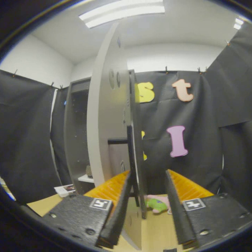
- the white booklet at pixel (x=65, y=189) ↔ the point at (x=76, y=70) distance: 1.97 meters
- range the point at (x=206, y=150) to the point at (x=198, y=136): 0.16 meters
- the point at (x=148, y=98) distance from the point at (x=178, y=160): 0.66 meters
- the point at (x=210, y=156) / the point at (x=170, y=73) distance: 0.99 meters
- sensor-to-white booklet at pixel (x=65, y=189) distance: 0.61 meters
